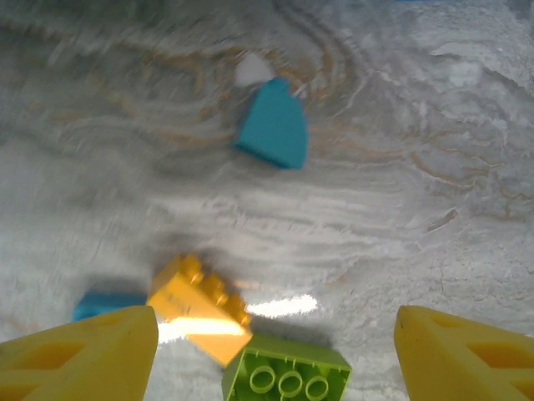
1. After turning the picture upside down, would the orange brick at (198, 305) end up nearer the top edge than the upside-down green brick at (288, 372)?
no
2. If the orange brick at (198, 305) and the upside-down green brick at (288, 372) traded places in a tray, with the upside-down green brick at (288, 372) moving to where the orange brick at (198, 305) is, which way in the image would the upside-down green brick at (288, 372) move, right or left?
left
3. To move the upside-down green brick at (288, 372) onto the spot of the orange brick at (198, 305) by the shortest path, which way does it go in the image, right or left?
left
